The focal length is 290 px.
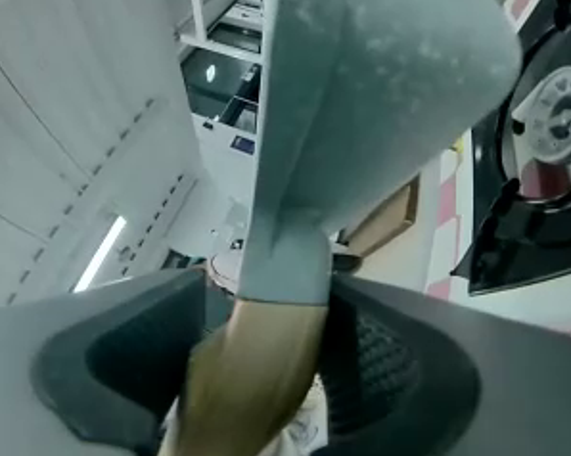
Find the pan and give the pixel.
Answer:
(363, 31)

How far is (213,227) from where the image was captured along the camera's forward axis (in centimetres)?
445.5

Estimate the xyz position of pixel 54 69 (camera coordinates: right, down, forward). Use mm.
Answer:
(-1589, -968, 1418)

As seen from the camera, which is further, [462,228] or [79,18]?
[79,18]

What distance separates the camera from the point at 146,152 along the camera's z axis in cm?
295.8

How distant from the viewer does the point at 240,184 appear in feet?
15.186

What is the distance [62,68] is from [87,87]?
0.312 m

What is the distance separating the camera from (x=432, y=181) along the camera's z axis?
2.274 meters

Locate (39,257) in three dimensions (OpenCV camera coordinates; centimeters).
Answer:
(-209.5, 39.8, 211.5)

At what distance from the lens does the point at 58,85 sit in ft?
4.988

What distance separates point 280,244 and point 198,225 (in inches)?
179.00

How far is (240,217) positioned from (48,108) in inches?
125.94

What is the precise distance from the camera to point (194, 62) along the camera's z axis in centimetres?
475.2

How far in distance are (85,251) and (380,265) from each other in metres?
2.973

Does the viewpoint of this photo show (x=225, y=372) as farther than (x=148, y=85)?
No

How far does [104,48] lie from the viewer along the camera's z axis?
172.3cm

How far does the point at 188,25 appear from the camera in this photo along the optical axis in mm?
3628

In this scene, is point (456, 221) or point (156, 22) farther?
point (156, 22)
